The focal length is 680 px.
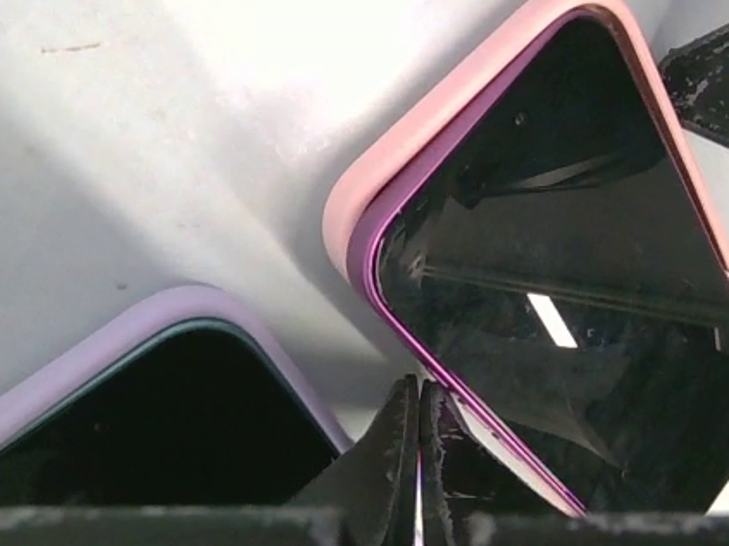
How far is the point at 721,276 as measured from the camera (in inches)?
6.52

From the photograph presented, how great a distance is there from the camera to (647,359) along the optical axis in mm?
164

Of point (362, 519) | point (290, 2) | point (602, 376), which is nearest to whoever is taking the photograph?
point (362, 519)

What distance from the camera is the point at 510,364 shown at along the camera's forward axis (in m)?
0.145

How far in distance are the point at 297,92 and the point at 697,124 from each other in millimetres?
85

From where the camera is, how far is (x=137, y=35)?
0.108m

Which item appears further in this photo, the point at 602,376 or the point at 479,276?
the point at 602,376

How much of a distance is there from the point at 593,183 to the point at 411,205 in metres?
0.043

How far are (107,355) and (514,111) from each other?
83 millimetres

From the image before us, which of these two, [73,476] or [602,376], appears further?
[602,376]

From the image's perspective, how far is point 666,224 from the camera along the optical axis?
15.1 centimetres

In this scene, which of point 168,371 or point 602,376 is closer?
point 168,371

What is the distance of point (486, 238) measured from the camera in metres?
0.132

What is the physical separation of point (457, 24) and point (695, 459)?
14.3 cm

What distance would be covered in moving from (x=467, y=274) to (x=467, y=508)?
6.3 centimetres

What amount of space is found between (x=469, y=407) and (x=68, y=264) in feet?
0.272

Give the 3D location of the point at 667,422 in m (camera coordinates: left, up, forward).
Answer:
(-0.084, -0.041, 0.176)

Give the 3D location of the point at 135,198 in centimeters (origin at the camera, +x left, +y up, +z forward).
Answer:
(3.7, 1.2, 11.5)

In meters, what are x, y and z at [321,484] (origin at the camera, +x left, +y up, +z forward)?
(0.006, -0.028, 0.088)

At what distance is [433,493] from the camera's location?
0.083 metres

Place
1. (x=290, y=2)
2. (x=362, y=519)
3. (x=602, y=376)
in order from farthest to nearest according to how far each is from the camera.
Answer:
(x=602, y=376)
(x=290, y=2)
(x=362, y=519)

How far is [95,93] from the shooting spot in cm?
10.8

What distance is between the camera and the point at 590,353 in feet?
0.508
